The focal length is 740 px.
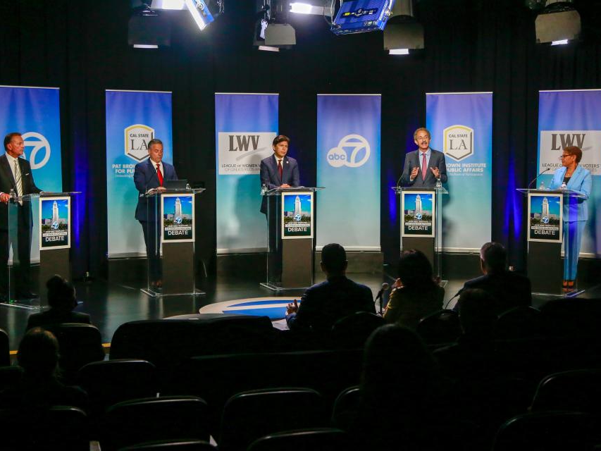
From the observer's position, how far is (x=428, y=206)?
925 cm

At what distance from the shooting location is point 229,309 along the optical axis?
789 centimetres

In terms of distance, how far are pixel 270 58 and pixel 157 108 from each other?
1933 millimetres

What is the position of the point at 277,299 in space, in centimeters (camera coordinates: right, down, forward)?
(-27, 86, 860)

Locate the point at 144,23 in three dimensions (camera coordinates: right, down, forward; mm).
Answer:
(-1982, -2558, 9297)

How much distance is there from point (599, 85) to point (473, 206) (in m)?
2.39

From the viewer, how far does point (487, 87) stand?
10.6 meters

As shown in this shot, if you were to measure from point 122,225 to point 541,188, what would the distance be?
576 centimetres

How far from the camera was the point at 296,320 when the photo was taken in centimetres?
483

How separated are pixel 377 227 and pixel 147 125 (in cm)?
360

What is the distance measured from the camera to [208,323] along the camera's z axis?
4494mm

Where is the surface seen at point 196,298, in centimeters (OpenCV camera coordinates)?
(-122, 85, 860)

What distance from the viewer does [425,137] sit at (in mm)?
9786

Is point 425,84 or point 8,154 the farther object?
point 425,84

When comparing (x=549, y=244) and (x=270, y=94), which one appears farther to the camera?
(x=270, y=94)

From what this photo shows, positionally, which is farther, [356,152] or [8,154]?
[356,152]

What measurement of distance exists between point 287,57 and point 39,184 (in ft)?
13.3

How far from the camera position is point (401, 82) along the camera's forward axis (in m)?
11.2

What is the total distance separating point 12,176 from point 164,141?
2361 millimetres

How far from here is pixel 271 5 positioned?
957 cm

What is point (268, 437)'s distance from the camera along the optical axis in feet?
7.64
